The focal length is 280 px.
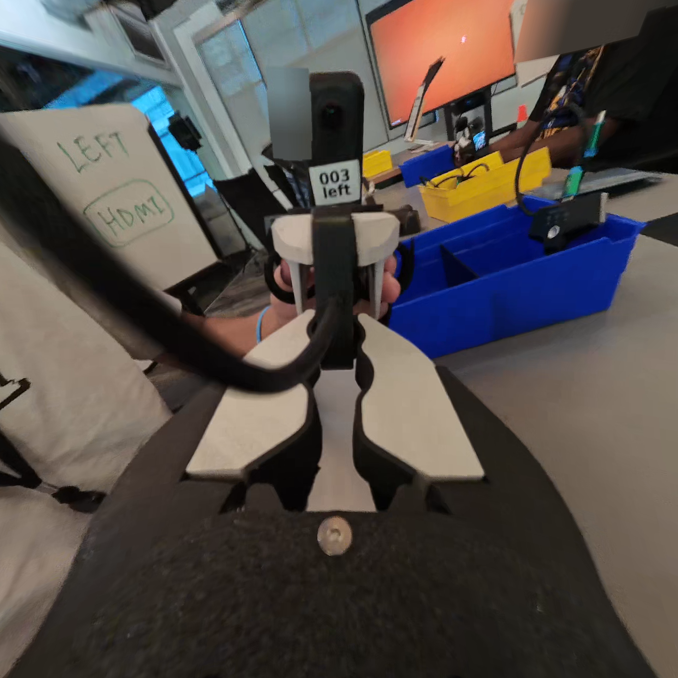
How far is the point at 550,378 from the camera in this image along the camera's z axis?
0.981 ft

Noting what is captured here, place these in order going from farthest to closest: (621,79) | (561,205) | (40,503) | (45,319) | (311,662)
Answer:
(621,79)
(561,205)
(45,319)
(40,503)
(311,662)

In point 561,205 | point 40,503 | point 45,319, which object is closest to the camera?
point 40,503

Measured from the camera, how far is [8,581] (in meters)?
0.215

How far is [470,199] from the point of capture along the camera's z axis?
784 mm

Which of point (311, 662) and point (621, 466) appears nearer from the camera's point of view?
point (311, 662)

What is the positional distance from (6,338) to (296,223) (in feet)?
1.030

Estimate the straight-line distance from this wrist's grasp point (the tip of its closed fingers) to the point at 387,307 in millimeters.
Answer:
93

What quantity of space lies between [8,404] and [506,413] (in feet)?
1.507

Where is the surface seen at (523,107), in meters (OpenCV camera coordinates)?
(1.482, -1.863, 2.289)

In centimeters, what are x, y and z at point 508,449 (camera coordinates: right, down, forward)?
(4.1, 2.7, 6.8)

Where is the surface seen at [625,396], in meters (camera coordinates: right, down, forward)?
(0.259, 0.052, 0.258)

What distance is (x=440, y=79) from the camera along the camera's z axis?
2.907 metres

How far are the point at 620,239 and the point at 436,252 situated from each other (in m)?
0.235

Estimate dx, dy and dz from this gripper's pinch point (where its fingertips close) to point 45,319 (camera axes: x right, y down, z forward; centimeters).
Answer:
(-29.9, -1.0, 14.7)

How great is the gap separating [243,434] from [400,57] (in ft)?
13.367

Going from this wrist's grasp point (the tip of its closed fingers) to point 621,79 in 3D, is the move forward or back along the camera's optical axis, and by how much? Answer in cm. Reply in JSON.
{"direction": "forward", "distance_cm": 68.3}

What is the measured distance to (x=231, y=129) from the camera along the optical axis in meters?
4.347

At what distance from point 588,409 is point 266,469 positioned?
31.5cm

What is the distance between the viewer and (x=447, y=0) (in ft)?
8.591

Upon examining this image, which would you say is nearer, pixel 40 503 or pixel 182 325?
pixel 182 325

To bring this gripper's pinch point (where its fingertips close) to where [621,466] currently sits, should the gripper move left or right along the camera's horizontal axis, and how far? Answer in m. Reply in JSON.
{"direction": "right", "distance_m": 0.217}

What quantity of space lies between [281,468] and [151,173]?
69.6cm

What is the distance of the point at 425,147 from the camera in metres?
2.064

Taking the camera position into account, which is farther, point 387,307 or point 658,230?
point 658,230

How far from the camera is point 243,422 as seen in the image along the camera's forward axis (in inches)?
2.89

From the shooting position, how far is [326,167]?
8.67 inches
